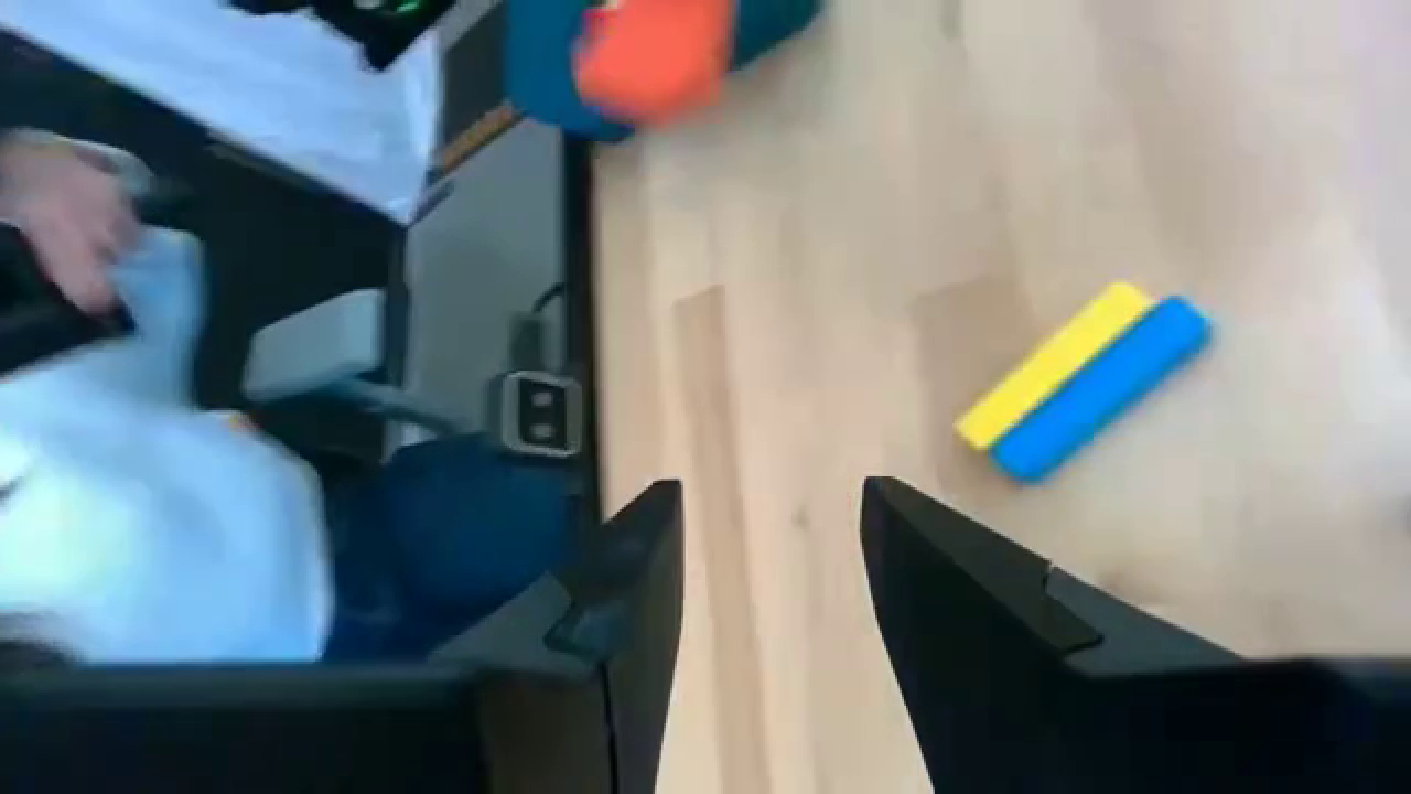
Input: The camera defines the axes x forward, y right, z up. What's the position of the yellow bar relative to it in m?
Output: [0.230, 0.136, 0.030]
